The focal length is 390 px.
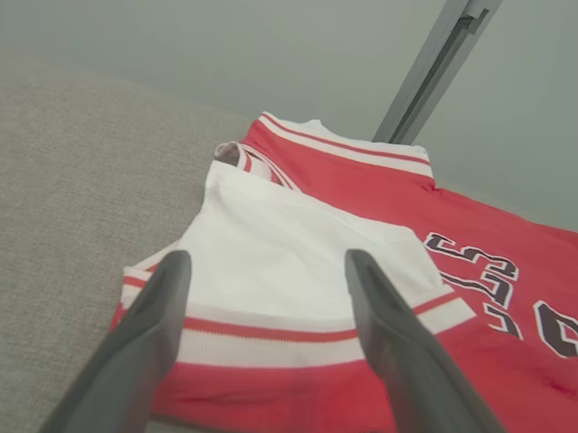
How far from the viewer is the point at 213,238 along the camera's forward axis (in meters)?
0.18

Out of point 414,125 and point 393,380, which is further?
point 414,125

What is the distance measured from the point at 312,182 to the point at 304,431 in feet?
0.54

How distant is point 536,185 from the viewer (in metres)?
0.73

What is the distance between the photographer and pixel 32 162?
202 mm

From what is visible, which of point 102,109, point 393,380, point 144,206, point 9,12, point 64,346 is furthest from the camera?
point 9,12

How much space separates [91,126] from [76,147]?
1.23 inches

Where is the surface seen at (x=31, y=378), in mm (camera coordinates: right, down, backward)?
(-85, 54, -126)

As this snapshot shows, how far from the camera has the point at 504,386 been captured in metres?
0.17

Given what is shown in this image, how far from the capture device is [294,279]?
16.9 cm

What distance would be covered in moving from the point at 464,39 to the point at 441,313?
1.787 ft

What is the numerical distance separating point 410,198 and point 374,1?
38.3 centimetres

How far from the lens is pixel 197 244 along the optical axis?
0.17 meters

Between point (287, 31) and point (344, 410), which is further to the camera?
point (287, 31)

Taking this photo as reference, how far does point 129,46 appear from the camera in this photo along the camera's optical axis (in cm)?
58.2

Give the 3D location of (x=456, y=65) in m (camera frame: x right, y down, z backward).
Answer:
(0.261, -0.236, -0.609)

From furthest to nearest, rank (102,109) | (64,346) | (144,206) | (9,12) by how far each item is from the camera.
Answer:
(9,12)
(102,109)
(144,206)
(64,346)

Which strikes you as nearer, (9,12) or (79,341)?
(79,341)

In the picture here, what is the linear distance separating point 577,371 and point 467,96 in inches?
21.42

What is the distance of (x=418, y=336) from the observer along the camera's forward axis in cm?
7.7

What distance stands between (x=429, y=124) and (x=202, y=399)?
64.1cm

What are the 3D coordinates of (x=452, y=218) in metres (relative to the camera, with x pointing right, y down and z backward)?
(0.123, 0.002, -0.300)

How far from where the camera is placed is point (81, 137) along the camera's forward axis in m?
0.23
